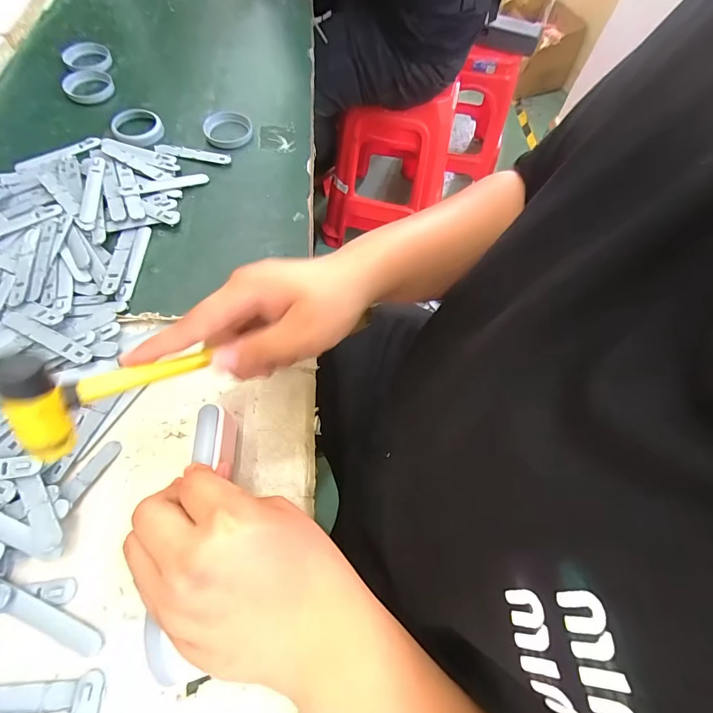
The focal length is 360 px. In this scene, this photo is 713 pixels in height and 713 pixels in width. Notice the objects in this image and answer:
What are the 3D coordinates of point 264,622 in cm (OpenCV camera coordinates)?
(-4.6, 13.1, 17.9)

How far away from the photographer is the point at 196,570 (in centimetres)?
17.0

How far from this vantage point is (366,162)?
159.5 cm

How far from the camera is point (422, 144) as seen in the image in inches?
40.21

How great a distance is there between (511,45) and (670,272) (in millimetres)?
1327

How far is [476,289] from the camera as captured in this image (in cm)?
28.7

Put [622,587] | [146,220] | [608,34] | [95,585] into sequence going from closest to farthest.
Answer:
[622,587]
[95,585]
[146,220]
[608,34]

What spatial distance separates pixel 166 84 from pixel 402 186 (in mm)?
1167

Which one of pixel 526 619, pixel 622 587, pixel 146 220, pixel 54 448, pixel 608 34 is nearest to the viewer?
pixel 622 587

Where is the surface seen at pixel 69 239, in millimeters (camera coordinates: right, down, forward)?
(-291, -118, 366)

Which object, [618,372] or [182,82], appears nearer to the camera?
[618,372]

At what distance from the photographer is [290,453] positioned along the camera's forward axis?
0.995 ft

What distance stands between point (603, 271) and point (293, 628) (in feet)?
0.782

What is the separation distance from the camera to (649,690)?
4.88 inches

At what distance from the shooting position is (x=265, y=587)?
0.180 metres

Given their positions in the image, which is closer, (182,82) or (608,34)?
(182,82)

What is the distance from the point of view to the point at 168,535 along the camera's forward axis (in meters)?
0.184

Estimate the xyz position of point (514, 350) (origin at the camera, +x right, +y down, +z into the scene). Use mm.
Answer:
(94, -3, 218)

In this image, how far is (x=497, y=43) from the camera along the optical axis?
1.095m

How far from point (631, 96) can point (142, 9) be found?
73.7 centimetres

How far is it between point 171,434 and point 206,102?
0.456 metres

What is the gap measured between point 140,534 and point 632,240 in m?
0.294

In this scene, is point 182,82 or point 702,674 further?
point 182,82
